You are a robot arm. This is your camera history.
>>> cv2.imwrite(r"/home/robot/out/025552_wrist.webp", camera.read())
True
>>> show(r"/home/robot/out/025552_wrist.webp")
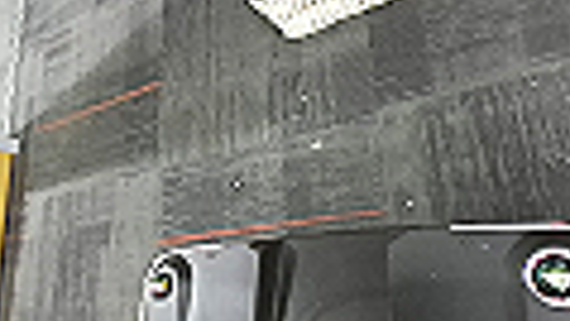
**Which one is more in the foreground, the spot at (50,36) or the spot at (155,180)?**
spot at (155,180)

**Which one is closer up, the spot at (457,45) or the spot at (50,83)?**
spot at (457,45)

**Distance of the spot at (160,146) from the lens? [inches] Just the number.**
46.2

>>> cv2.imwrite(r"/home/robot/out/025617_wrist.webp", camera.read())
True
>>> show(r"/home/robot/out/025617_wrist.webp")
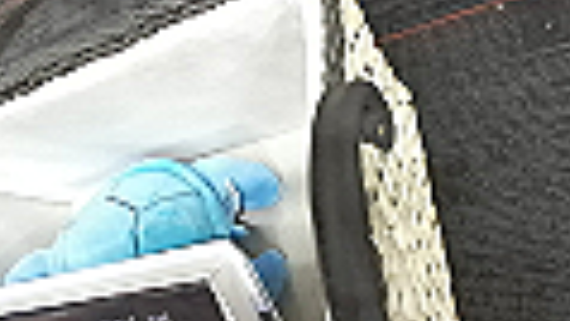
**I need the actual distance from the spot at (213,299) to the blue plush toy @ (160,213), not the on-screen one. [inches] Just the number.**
4.6

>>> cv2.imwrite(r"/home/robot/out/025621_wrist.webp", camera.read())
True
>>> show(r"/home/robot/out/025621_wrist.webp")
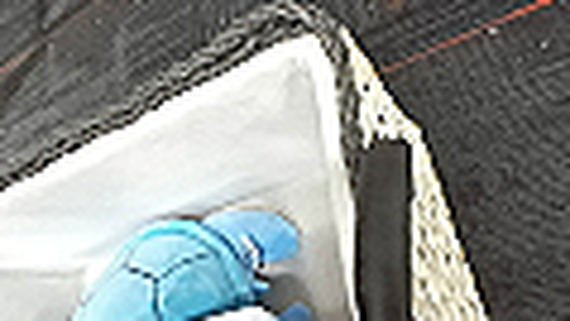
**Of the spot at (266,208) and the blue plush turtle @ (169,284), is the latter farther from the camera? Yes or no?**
No

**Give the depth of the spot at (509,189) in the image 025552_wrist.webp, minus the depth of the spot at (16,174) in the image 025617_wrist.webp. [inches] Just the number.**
11.2

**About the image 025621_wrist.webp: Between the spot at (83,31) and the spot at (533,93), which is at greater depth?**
spot at (83,31)

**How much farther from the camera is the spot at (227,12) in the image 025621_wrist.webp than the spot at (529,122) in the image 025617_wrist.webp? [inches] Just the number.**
7.5

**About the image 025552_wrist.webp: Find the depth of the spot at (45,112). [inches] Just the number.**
60.7

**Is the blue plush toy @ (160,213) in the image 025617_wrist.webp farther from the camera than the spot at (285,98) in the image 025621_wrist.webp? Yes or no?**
Yes

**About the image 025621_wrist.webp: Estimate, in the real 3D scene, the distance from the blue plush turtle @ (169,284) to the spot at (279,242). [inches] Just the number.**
3.4

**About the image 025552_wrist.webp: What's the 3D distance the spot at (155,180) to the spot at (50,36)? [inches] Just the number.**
35.1

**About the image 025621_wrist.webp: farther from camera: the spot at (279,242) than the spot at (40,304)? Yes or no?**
No

